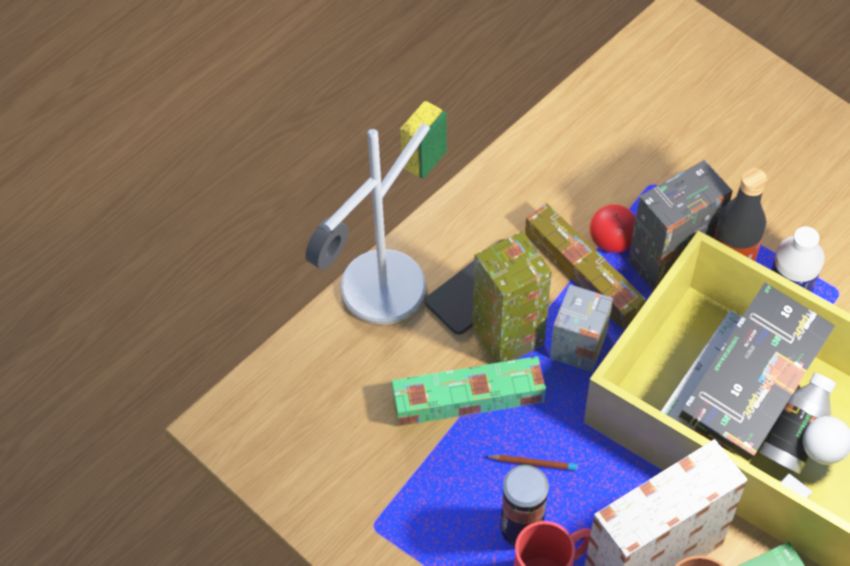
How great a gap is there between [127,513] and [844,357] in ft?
4.103

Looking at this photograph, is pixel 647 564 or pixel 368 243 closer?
pixel 647 564

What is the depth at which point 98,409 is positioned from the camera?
2.850m

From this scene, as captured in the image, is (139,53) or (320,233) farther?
(139,53)

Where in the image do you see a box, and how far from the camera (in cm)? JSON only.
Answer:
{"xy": [511, 298], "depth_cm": 200.5}

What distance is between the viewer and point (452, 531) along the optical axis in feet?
6.663

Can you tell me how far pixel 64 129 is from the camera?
10.372ft

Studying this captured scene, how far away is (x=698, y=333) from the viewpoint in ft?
7.108

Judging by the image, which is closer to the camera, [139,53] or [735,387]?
[735,387]

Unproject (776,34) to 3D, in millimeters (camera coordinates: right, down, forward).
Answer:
(694, -493, 3257)

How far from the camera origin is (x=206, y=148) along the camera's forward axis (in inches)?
123.38

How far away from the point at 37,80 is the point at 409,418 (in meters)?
1.466

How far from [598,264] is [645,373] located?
159 millimetres

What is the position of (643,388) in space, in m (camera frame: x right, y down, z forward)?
(0.282, 0.137, 2.126)

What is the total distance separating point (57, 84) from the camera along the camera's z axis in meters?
3.218

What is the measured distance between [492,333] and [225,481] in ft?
1.267

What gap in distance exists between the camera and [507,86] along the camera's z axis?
320.0 centimetres

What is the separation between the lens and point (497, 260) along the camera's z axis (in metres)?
2.013
